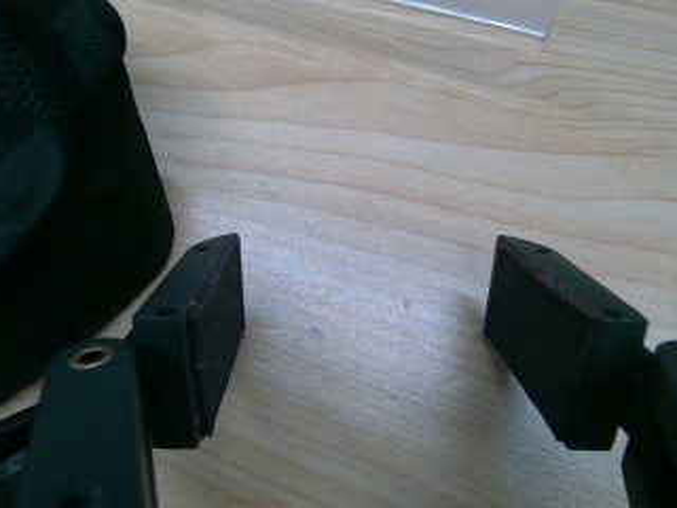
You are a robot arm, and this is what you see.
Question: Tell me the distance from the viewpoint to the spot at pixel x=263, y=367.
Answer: Looking through the camera, the spot at pixel x=263, y=367 is about 4.0 inches away.

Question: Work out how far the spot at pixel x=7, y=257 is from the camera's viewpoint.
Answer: As far as I can tell, the spot at pixel x=7, y=257 is 3.0 inches from the camera.

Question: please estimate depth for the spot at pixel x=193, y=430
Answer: From the viewpoint of this photo, the spot at pixel x=193, y=430 is 2.5 inches away.

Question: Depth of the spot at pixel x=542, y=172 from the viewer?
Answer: Relative to the camera, the spot at pixel x=542, y=172 sits at a depth of 5.1 inches.

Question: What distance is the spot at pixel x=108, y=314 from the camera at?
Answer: Looking through the camera, the spot at pixel x=108, y=314 is about 3.9 inches away.

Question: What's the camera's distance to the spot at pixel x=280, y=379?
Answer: Seen from the camera, the spot at pixel x=280, y=379 lies at a depth of 3.9 inches.

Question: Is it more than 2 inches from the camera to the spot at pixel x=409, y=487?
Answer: Yes

